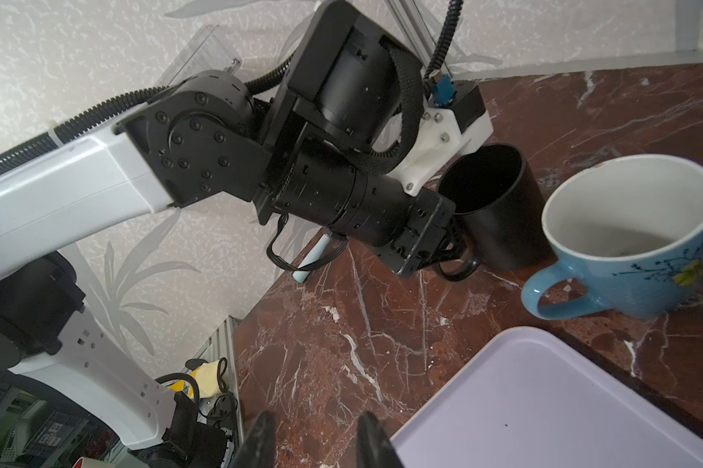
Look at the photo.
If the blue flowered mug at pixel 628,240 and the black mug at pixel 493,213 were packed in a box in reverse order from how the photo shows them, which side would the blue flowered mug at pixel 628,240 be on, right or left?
Left
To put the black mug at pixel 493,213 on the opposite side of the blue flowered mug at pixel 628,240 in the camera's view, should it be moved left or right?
Right
